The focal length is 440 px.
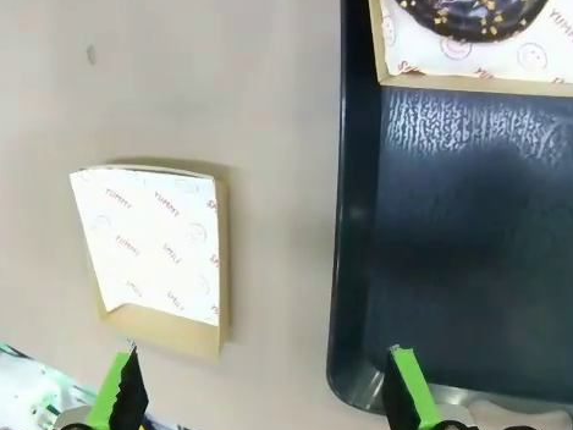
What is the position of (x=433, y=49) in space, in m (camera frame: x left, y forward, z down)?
(-0.081, 0.222, -0.091)

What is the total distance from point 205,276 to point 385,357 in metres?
0.151

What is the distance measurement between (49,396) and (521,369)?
0.770 meters

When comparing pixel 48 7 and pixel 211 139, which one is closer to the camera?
pixel 211 139

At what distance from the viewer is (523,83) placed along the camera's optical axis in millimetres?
211

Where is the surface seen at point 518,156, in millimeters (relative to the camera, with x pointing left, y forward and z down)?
(-136, 235, -35)

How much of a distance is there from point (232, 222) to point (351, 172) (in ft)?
0.353

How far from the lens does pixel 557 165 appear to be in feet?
0.743

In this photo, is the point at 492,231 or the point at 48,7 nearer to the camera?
the point at 492,231

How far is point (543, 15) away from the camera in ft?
0.655

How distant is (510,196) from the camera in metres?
0.242

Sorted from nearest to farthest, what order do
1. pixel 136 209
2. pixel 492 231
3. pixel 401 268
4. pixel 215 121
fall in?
pixel 492 231
pixel 401 268
pixel 215 121
pixel 136 209

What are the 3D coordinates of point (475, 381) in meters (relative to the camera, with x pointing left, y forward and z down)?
(-0.134, 0.276, 0.114)

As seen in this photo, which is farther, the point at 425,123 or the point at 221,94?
the point at 221,94

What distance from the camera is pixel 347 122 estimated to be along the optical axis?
24.6cm

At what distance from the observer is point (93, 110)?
0.349 metres

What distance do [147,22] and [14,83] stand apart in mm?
186

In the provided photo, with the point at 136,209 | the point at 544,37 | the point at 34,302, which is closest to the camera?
the point at 544,37

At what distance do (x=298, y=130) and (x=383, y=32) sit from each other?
90 millimetres

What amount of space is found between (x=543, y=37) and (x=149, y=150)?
0.287 m

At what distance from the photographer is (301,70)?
0.277m

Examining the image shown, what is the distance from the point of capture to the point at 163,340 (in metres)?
0.348

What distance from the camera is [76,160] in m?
0.370
